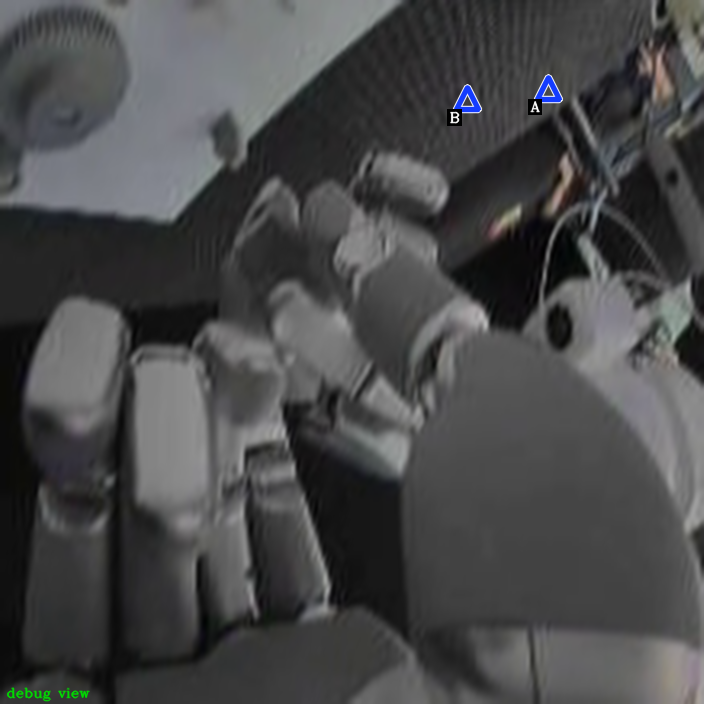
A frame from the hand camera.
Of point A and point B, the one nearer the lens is point B.
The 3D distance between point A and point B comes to 16.4 cm.
